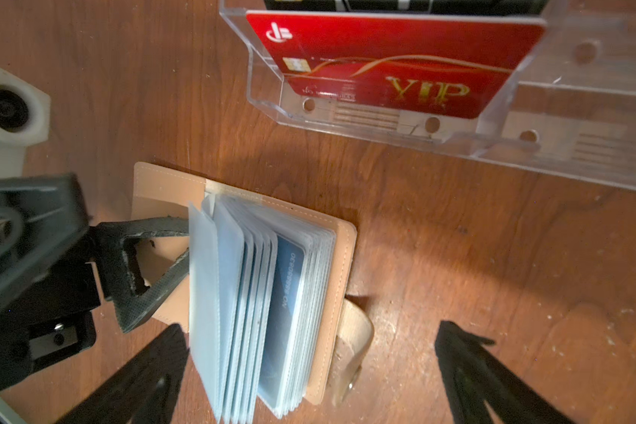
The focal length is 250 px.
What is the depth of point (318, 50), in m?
0.090
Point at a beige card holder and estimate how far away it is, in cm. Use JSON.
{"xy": [165, 188], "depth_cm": 17.9}
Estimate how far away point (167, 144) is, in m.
0.176
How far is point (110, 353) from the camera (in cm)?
22.3
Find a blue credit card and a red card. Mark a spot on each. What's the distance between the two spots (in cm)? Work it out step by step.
Blue credit card: at (288, 260), depth: about 12.0 cm
Red card: at (424, 64), depth: about 8.2 cm
Gap across the image: about 8.4 cm
Depth gap = 12.0 - 8.2 = 3.8 cm
Distance = sqrt(gap across the image^2 + depth gap^2) = sqrt(8.4^2 + 3.8^2) = 9.2 cm
